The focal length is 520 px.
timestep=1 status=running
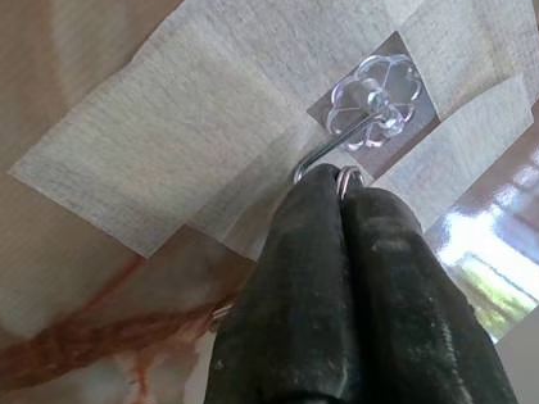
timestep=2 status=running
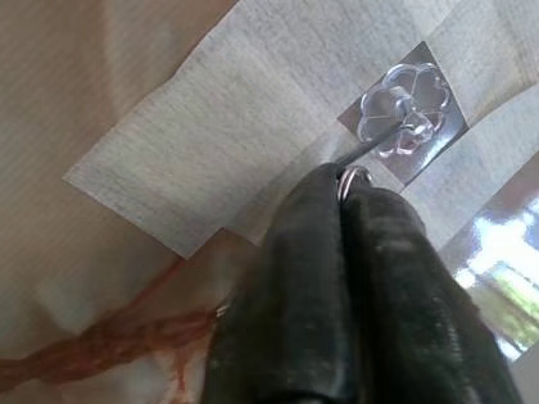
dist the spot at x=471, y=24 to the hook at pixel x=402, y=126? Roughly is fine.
27 millimeters

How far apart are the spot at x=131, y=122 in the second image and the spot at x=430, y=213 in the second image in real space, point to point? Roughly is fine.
88 millimeters

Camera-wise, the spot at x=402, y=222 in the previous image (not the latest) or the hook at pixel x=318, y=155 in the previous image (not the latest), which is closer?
the spot at x=402, y=222 in the previous image (not the latest)

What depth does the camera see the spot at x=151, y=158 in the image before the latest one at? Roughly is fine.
95 millimeters

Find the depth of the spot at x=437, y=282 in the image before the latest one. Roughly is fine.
66 millimeters

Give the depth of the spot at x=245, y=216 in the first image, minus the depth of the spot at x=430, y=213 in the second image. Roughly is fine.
-28 millimeters

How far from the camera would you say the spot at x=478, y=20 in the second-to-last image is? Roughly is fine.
113 millimeters

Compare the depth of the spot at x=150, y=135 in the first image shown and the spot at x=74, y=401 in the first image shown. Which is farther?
the spot at x=74, y=401 in the first image shown

